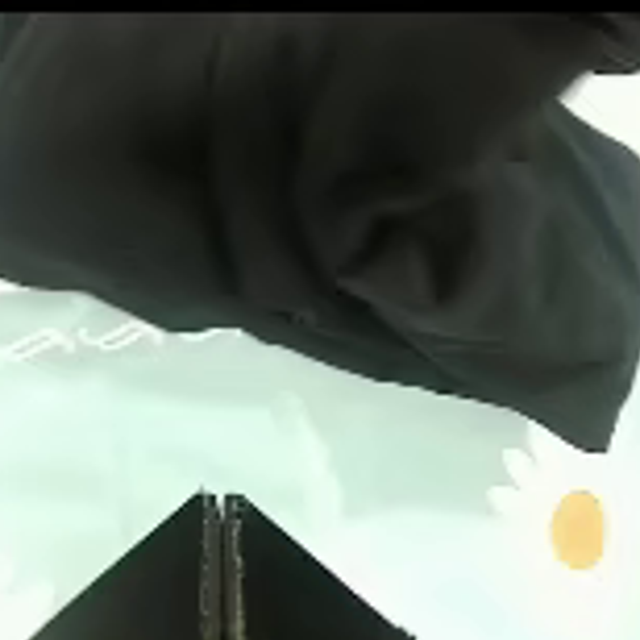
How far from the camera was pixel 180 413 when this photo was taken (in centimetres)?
36.4

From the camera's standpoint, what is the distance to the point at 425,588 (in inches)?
16.60

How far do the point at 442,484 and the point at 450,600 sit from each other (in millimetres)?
50

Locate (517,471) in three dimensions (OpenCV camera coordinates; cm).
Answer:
(8.9, 6.9, 45.8)

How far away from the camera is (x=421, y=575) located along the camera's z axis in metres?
0.42

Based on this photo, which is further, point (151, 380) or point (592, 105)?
point (592, 105)

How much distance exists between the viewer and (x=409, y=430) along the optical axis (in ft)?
1.39

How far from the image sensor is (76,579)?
336mm

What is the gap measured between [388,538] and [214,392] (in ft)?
0.33

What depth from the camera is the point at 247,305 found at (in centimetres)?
37.8

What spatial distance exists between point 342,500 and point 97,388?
11.4 centimetres

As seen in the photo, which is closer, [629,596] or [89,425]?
[89,425]

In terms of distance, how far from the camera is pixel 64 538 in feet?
1.10

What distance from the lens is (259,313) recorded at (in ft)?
1.26

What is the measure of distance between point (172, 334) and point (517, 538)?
192mm

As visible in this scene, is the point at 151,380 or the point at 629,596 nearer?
the point at 151,380

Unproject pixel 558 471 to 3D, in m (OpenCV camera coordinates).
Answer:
(0.111, 0.071, 0.473)

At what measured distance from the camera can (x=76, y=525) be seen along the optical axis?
1.107 ft

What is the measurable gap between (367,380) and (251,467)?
2.58 inches

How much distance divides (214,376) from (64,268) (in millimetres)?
71

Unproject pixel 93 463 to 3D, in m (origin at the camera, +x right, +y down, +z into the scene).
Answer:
(-0.079, 0.050, 0.343)
